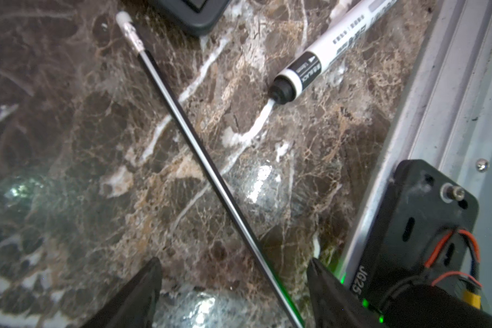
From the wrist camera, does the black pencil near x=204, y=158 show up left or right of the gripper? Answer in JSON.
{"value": "left"}
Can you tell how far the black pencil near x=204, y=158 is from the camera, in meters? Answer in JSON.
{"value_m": 0.101}
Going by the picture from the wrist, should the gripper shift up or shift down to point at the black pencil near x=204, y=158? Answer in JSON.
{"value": "up"}
